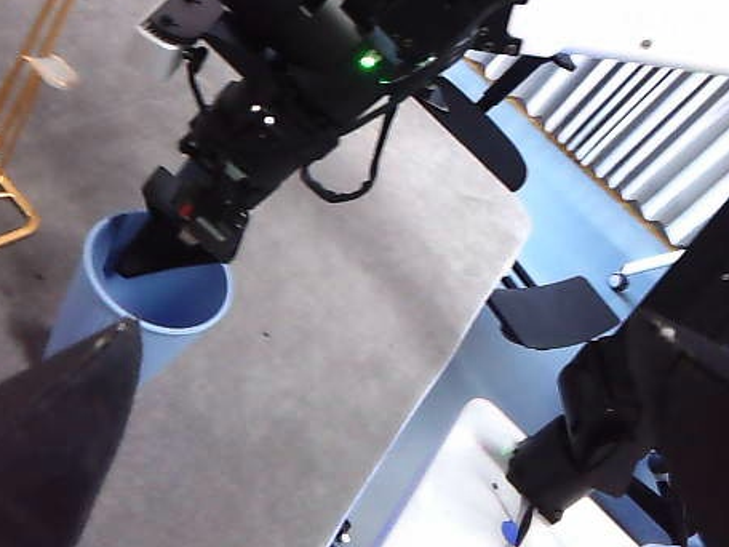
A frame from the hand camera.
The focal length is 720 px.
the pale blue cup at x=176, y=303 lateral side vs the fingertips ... left
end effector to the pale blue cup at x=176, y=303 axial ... 27.1 cm
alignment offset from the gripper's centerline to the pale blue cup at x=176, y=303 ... 12.6 cm left / 14.4 cm down
